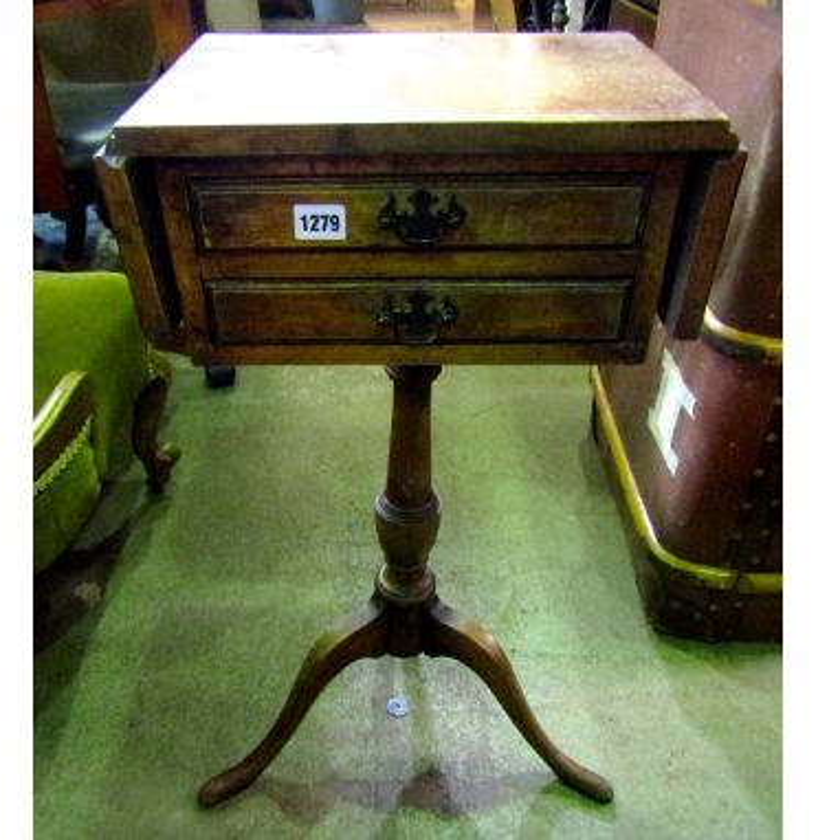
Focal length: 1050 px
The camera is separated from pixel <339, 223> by 31.2 inches.
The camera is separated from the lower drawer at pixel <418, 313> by 32.4 inches.
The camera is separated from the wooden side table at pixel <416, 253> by 31.7 inches.
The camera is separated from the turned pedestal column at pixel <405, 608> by 43.7 inches.
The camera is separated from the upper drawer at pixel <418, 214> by 30.9 inches.
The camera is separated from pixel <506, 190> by 30.8 inches.
